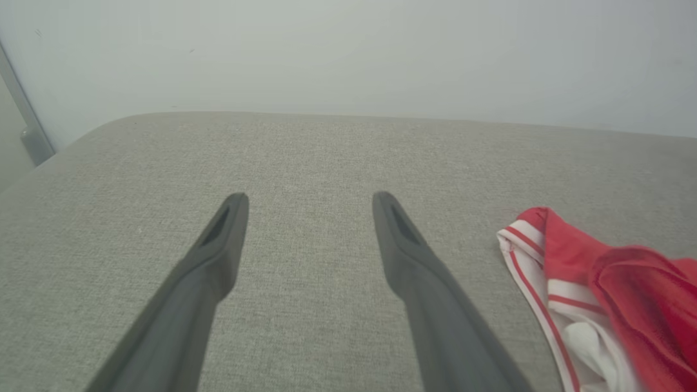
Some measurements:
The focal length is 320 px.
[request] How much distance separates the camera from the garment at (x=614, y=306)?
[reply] 17.3 cm.
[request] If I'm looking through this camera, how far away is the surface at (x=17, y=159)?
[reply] 61.1 cm.
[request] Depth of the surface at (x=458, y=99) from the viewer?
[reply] 59.8 cm.
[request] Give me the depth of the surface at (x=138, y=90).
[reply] 59.9 cm.
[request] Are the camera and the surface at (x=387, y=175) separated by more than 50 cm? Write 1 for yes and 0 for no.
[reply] 0
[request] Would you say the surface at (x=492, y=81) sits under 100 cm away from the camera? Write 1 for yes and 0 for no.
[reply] 1
